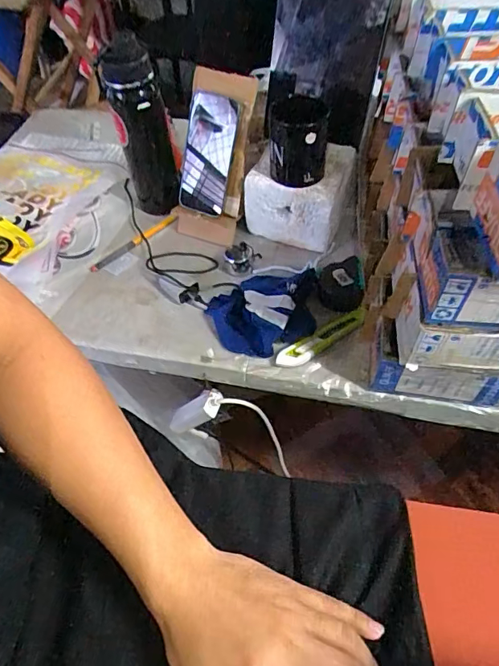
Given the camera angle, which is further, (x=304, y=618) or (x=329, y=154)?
(x=329, y=154)

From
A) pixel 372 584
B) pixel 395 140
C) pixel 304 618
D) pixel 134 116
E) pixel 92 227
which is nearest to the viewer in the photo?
pixel 304 618

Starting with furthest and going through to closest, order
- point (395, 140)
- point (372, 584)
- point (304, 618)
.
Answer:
point (395, 140) → point (372, 584) → point (304, 618)

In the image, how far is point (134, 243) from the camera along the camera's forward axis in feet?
2.625

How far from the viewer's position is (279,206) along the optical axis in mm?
727

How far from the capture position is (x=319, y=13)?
0.630 m

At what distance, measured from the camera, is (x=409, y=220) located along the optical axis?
514mm

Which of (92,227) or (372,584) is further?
(92,227)

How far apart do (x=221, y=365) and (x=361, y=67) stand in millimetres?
534

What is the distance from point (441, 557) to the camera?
359mm

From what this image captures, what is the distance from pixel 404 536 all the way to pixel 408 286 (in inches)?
10.71

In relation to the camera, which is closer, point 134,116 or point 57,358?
point 57,358

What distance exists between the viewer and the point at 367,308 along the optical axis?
26.17 inches

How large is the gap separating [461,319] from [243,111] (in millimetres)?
470

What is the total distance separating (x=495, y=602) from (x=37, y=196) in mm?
838

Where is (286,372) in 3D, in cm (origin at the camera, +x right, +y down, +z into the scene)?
(4.9, 5.3, 62.6)

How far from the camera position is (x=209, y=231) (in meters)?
0.770

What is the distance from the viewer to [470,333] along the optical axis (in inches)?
18.38

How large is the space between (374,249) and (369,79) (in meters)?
0.303

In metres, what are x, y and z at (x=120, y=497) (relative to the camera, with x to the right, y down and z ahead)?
(-0.088, 0.113, 0.322)

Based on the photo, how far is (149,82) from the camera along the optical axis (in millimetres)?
689

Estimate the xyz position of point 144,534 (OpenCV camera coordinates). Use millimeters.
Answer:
(-71, 136, 317)

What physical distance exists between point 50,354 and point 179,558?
0.169m
